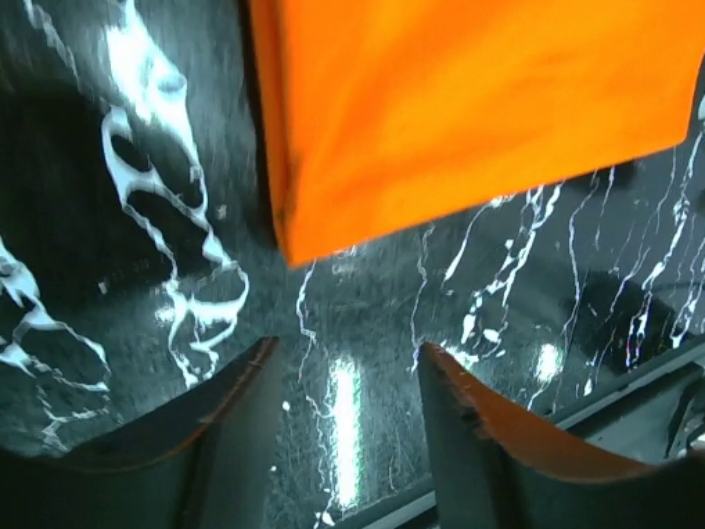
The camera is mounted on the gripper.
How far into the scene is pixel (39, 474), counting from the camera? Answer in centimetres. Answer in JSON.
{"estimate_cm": 4.1}
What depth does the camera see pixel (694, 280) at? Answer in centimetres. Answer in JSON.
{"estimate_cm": 37.1}
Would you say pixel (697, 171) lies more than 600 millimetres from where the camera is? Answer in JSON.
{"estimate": false}
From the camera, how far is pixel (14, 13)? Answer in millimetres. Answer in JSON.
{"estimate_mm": 119}
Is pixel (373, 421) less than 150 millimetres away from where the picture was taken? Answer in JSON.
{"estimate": false}
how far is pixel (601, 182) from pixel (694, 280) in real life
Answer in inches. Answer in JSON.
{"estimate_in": 6.6}
